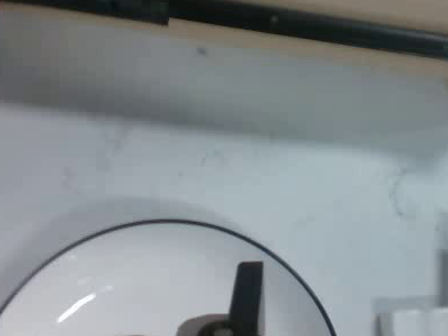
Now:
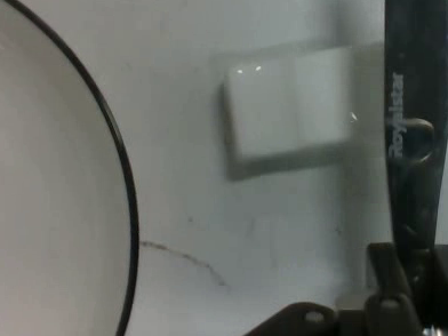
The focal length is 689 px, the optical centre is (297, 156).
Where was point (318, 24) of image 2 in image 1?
[436, 287]
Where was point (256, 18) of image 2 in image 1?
[400, 279]
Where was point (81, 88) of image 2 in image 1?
[300, 313]
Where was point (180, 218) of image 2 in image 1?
out of view
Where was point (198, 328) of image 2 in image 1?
out of view
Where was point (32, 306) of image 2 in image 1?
out of view
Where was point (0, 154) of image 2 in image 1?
out of view
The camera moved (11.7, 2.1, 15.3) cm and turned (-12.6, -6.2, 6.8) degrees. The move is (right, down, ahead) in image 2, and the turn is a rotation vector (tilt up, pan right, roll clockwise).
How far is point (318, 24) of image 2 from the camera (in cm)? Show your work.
Match in image 1: (436, 287)
Lens distortion: small
With the camera's turn undone = (436, 287) rotated by (12.6, 6.2, -6.8) degrees = (519, 114)
Disparity in x = 519 - 318 = 201 px
Pixels from centre = 519 - 297 = 222 px
Depth = (focal length * move right - pixels from centre * move ahead) / disparity = (689 * 11.7 - 222 * 15.3) / 201 = (8061.3 - 3396.6) / 201 = 4664.7 / 201 = 23.2 cm
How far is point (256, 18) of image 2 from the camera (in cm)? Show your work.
Match in image 1: (400, 279)
Lens distortion: small
With the camera's turn undone = (400, 279) rotated by (12.6, 6.2, -6.8) degrees = (481, 110)
Disparity in x = 481 - 256 = 225 px
Pixels from centre = 481 - 297 = 184 px
Depth = (focal length * move right - pixels from centre * move ahead) / disparity = (689 * 11.7 - 184 * 15.3) / 225 = (8061.3 - 2815.2) / 225 = 5246.1 / 225 = 23.3 cm
